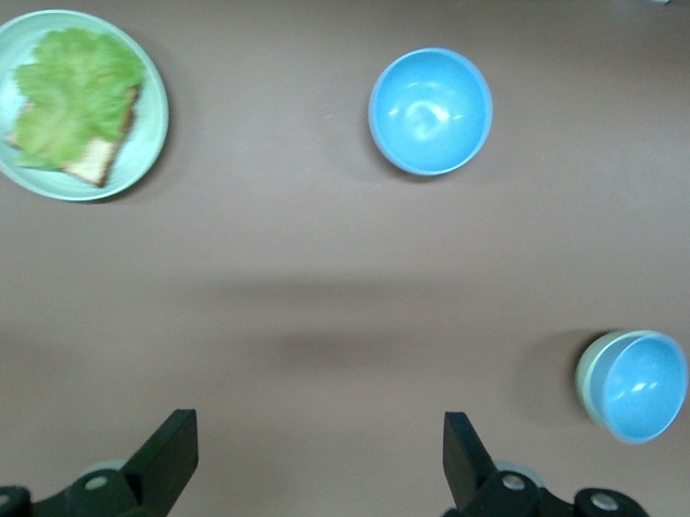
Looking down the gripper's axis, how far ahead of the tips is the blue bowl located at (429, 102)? roughly 35.3 cm
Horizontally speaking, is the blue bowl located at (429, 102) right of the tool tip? yes
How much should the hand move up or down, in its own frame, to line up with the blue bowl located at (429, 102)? 22.3 cm up
